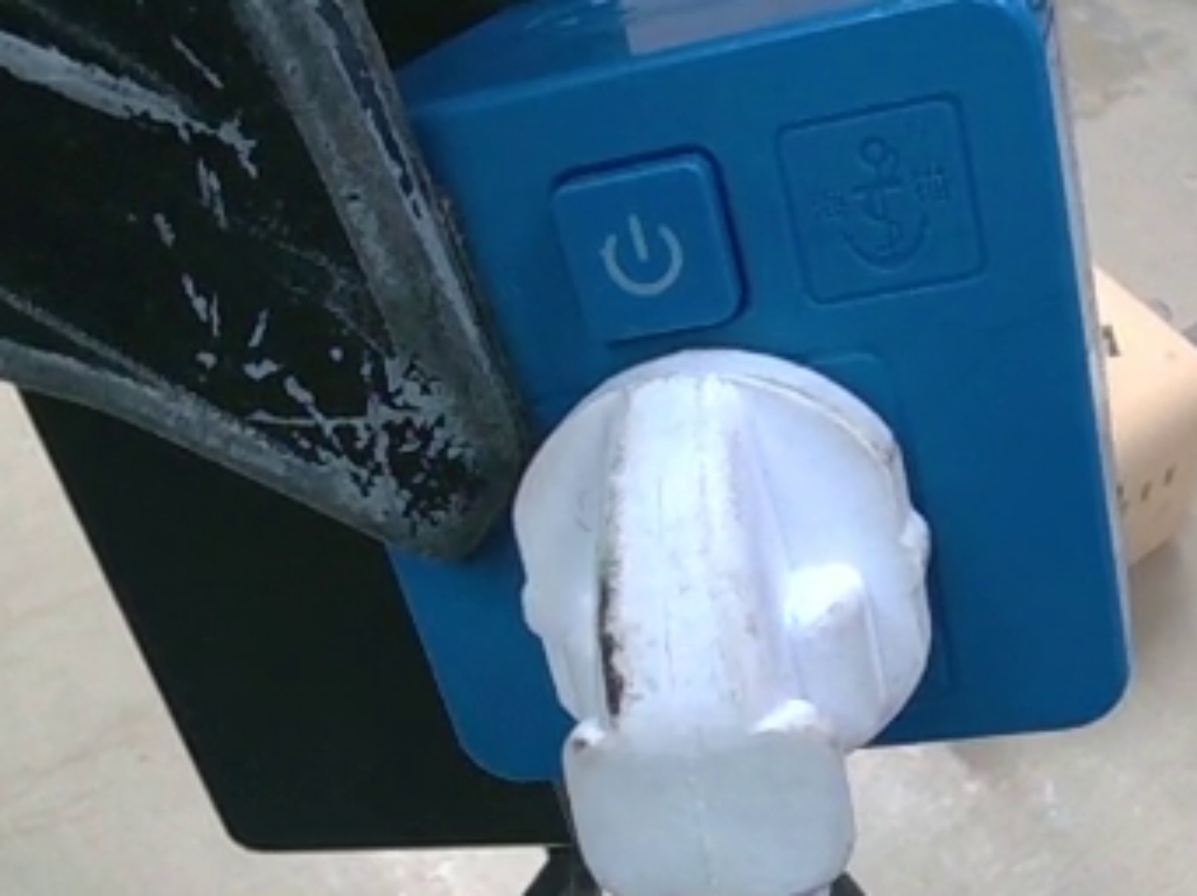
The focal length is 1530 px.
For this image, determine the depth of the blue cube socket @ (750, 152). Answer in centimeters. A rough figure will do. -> 10 cm
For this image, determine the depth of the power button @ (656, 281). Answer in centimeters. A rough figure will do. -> 11 cm
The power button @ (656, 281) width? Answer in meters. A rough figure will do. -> 0.01 m
